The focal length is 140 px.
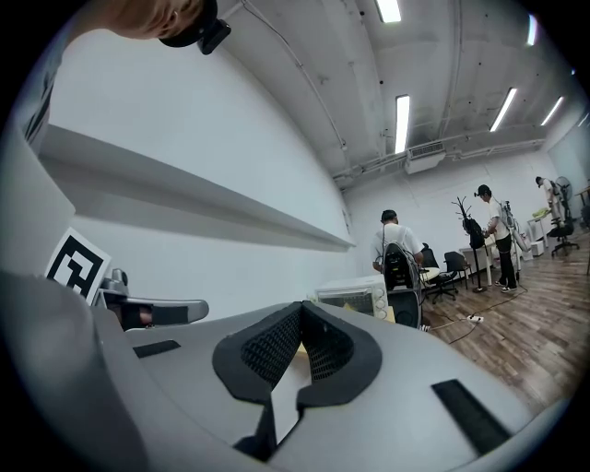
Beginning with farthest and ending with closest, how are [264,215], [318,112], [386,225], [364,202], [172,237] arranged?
[364,202] → [318,112] → [386,225] → [264,215] → [172,237]

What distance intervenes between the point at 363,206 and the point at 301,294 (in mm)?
3178

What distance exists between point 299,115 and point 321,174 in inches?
36.87

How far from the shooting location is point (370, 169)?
2827mm

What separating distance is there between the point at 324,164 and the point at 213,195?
2655 mm

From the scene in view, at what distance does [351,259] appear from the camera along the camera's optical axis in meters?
2.900

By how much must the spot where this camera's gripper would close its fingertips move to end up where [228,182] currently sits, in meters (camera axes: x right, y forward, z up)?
(-0.266, 0.380, 0.254)

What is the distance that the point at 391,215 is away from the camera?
136.6 centimetres

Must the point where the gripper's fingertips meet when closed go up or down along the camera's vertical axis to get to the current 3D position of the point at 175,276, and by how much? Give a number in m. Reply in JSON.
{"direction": "down", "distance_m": 0.088}

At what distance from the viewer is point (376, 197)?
3258 mm

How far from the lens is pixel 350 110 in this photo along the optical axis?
1614 mm

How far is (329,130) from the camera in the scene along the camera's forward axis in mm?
1888

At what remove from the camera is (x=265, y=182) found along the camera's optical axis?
2.320ft

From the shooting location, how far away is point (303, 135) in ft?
6.329

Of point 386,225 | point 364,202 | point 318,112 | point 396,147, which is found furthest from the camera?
point 364,202

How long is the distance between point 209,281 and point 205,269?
0.051 m

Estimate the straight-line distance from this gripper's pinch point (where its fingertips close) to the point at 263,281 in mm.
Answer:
689

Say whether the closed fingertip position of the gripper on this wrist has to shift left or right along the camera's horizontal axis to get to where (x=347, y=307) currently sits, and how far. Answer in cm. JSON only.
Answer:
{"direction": "right", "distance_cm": 30.2}

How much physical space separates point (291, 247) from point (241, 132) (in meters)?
0.843

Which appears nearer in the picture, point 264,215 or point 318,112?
point 264,215

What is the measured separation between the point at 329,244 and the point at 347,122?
2001mm

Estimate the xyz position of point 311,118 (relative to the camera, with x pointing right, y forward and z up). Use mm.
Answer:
(181, 1664, 1688)

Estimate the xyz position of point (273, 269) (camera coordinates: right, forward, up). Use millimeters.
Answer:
(-156, 836, -215)

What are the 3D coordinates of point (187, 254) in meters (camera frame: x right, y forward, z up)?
(-0.410, 0.431, -0.074)

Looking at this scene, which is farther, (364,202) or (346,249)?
(364,202)

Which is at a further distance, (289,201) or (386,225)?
(386,225)

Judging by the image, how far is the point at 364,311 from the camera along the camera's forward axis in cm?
71.5
